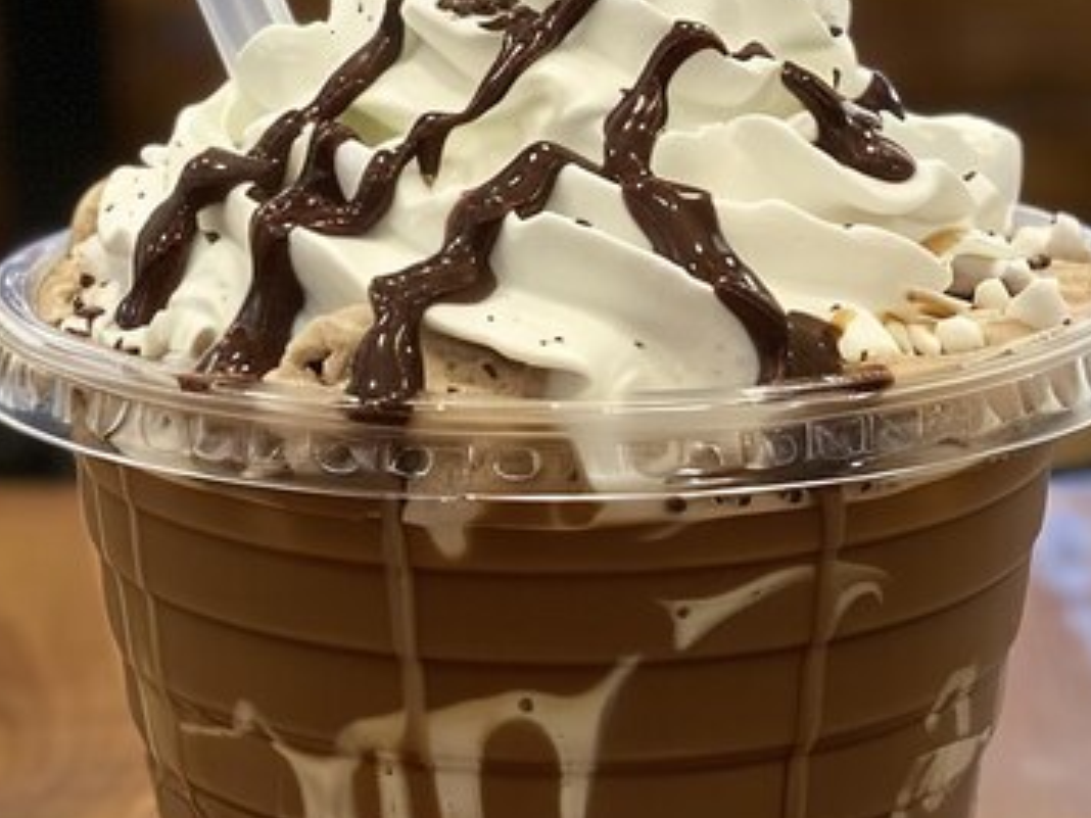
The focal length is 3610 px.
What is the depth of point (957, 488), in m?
0.305
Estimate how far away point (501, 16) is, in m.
0.321
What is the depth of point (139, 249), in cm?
31.5
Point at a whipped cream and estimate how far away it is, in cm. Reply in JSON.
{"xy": [565, 166], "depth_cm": 30.3}
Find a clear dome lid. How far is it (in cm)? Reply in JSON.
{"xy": [550, 430], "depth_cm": 28.7}
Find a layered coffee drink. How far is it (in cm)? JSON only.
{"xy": [571, 644], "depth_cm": 29.5}
